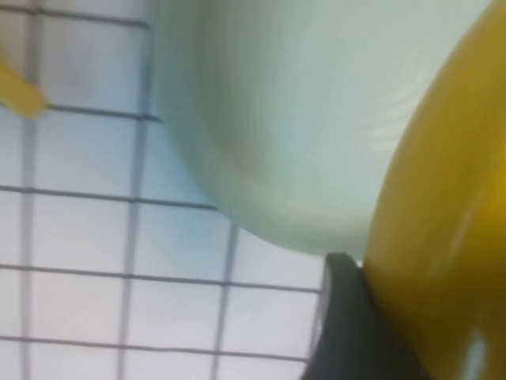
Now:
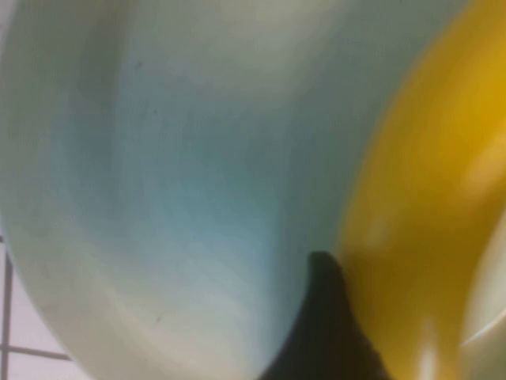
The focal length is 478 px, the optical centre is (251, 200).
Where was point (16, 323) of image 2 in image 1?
[150, 188]
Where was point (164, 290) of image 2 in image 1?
[257, 157]
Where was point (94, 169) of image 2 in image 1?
[208, 67]
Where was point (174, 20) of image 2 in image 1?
out of view
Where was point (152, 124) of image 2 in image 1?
[249, 31]
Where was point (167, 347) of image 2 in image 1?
[260, 199]
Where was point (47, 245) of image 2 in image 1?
[179, 123]
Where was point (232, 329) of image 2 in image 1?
[305, 184]
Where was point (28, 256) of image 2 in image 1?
[170, 129]
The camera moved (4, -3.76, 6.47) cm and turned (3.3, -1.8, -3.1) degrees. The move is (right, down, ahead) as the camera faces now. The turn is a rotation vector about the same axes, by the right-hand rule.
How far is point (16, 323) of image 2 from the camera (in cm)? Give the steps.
In image 1: (150, 188)
Lens distortion: small
With the camera's turn undone = (150, 188) rotated by (-3.3, 1.8, 3.1) degrees = (166, 211)
Disparity in x = 166 - 16 = 150 px
Pixels from centre = 166 - 251 = -85 px
Depth = (focal length * move right - pixels from centre * move ahead) / disparity = (478 * 4 - (-85) * 6.47) / 150 = (1912 - (-549.95)) / 150 = 2461.95 / 150 = 16.4 cm
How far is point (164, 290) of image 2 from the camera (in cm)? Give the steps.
In image 1: (257, 157)
Lens distortion: small
With the camera's turn undone = (257, 157) rotated by (-3.3, 1.8, 3.1) degrees = (274, 185)
Disparity in x = 274 - 164 = 110 px
Pixels from centre = 274 - 251 = 23 px
Depth = (focal length * move right - pixels from centre * move ahead) / disparity = (478 * 4 - 23 * 6.47) / 110 = (1912 - 148.81) / 110 = 1763.19 / 110 = 16.0 cm
